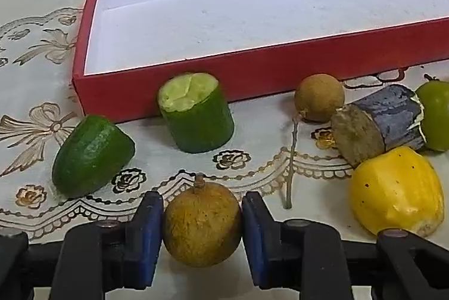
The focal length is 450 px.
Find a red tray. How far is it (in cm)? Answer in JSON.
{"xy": [301, 68], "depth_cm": 25.5}
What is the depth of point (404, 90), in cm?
20.1
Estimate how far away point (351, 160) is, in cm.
20.9
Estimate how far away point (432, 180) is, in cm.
17.3
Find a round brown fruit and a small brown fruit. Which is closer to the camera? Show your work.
Round brown fruit: pixel (201, 239), depth ≈ 13.0 cm
Small brown fruit: pixel (319, 97), depth ≈ 23.2 cm
Comparison: 13.0 < 23.2
Closer: round brown fruit
